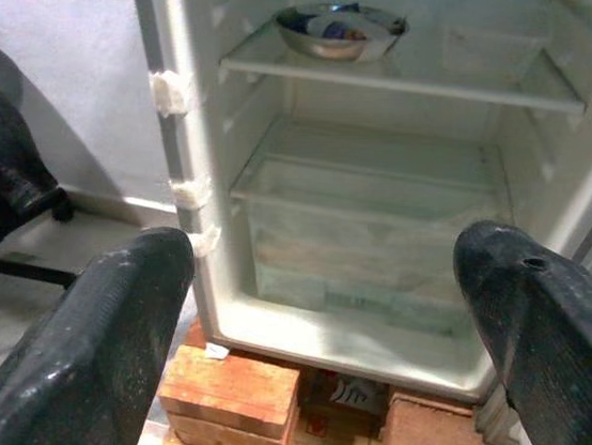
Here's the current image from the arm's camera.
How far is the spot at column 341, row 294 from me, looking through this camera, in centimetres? 69.7 cm
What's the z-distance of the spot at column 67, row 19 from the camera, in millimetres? 890 mm
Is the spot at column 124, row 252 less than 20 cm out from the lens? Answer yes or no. yes
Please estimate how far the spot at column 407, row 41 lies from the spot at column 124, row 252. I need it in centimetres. 50.7 cm
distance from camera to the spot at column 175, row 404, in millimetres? 690 mm
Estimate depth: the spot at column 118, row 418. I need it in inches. 2.6 in
